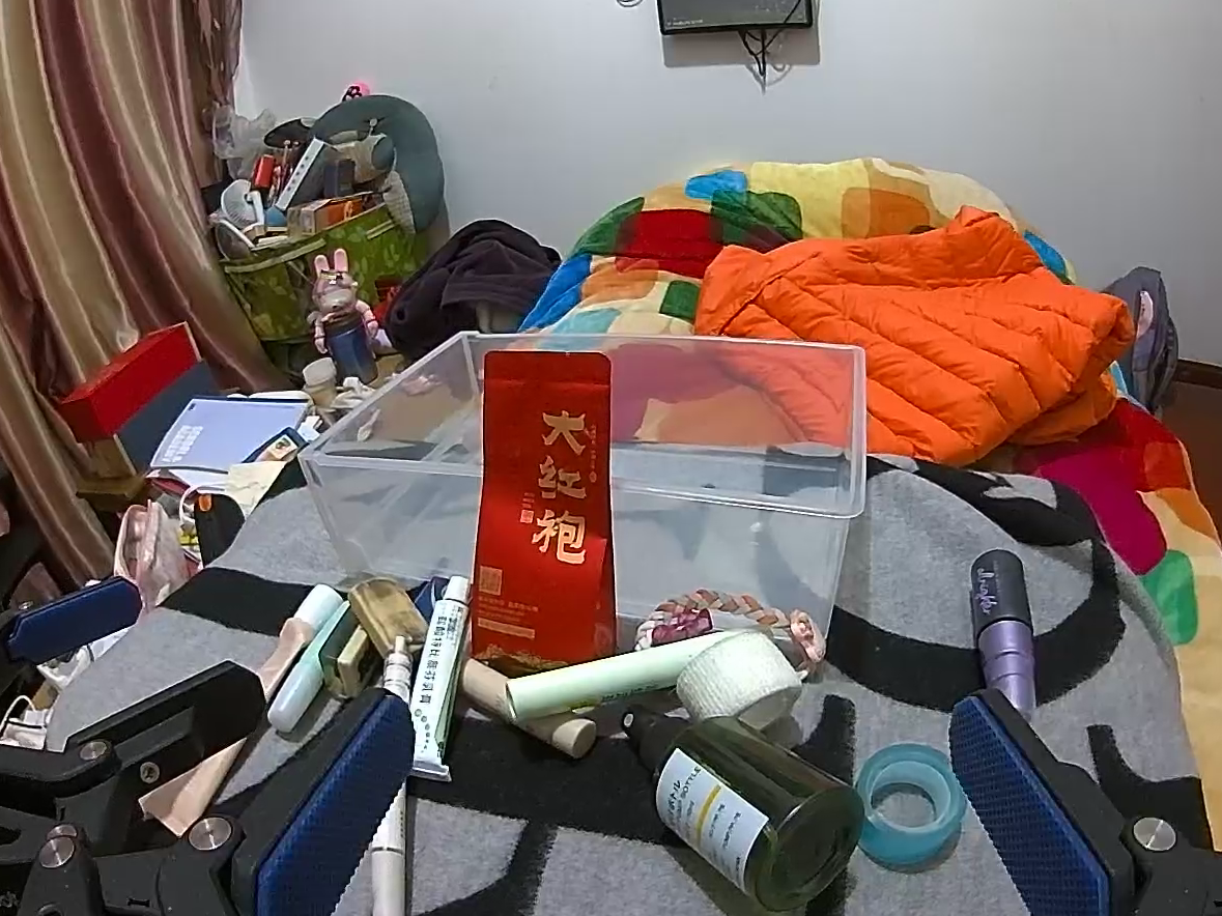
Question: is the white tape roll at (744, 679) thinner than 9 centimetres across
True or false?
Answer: True.

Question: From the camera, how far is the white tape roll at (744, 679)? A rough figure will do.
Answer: It's 20 centimetres away.

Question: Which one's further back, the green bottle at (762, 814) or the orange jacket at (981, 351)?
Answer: I'd go with the orange jacket.

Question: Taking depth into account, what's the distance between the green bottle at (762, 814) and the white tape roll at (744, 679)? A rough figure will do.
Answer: About 6 centimetres apart.

